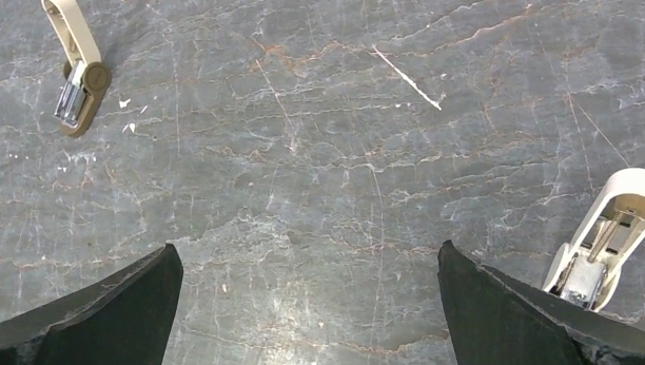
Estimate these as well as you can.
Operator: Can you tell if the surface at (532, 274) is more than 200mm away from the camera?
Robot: Yes
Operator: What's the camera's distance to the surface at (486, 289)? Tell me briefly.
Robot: Roughly 110mm.
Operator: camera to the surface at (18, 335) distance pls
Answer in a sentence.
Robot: Its depth is about 75mm.
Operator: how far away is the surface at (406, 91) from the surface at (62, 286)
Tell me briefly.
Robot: Looks like 298mm.
